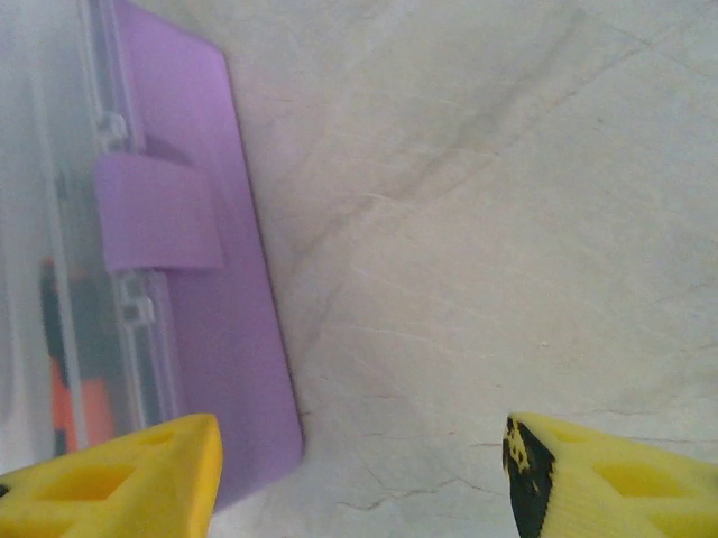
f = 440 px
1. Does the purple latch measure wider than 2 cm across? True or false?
true
